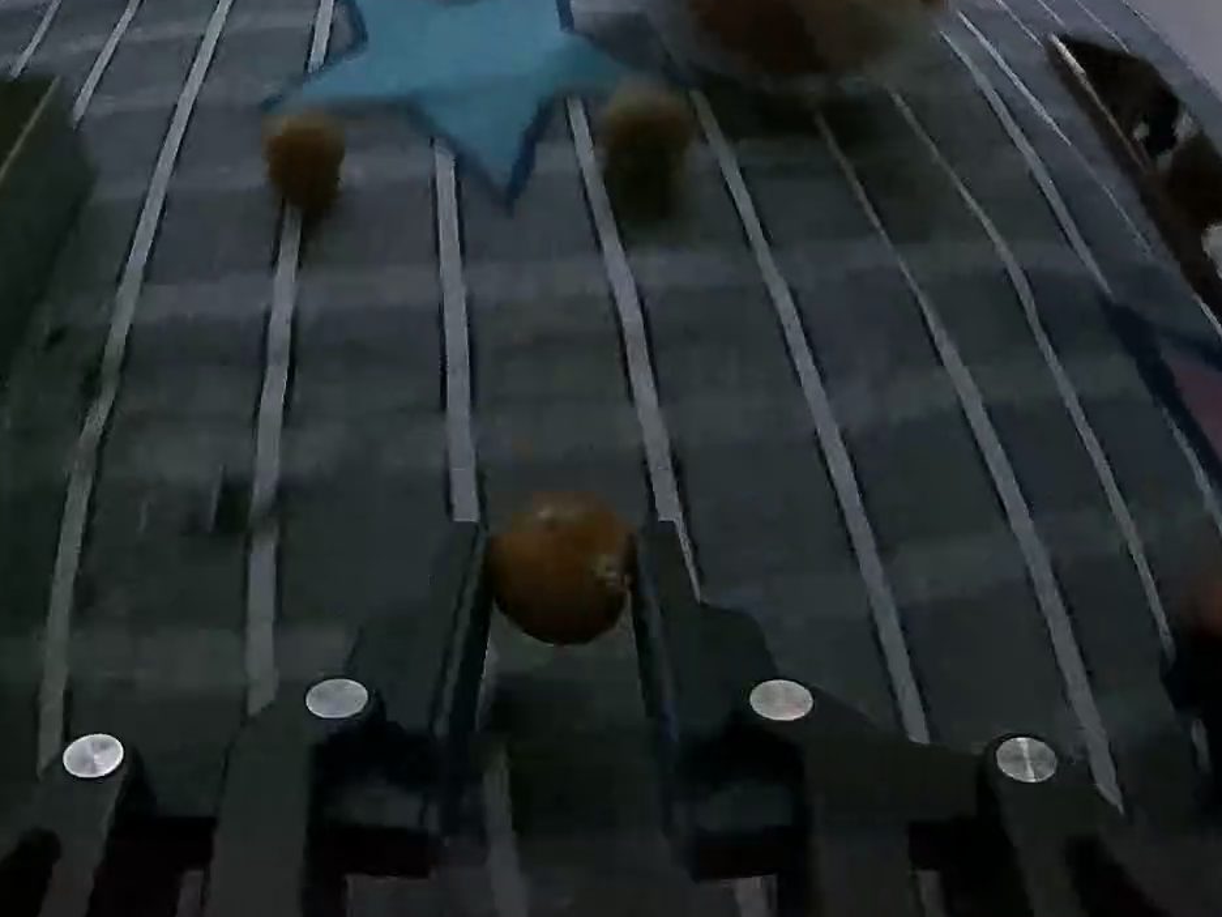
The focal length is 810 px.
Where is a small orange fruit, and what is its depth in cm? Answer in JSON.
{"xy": [562, 567], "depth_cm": 11.0}
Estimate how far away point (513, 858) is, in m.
0.112
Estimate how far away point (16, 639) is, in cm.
12.0
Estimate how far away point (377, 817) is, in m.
0.069
